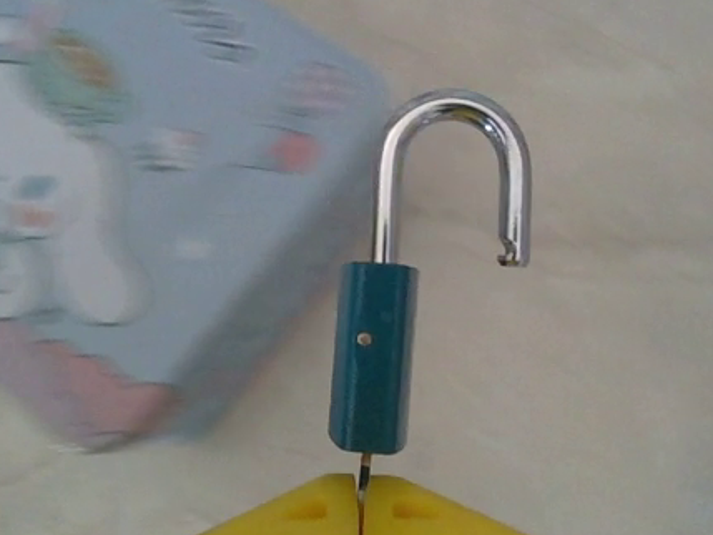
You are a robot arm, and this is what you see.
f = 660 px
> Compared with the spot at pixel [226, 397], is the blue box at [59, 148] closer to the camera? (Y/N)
Y
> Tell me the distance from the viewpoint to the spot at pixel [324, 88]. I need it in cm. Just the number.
18.0
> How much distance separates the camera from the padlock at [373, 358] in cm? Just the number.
8.5
